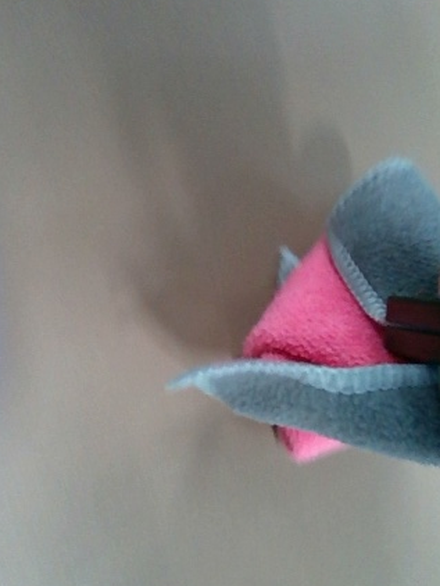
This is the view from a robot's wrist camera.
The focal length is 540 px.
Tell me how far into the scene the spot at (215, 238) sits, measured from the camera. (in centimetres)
19.2

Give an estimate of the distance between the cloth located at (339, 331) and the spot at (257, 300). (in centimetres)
4.5

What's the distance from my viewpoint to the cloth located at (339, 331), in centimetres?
16.2

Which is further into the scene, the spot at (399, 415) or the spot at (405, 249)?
spot at (405, 249)

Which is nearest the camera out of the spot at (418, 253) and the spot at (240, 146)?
spot at (418, 253)

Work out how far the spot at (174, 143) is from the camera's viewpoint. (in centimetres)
18.5

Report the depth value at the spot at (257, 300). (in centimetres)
20.0

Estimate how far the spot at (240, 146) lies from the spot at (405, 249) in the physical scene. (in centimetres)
7.3

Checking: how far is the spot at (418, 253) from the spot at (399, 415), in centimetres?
5.2

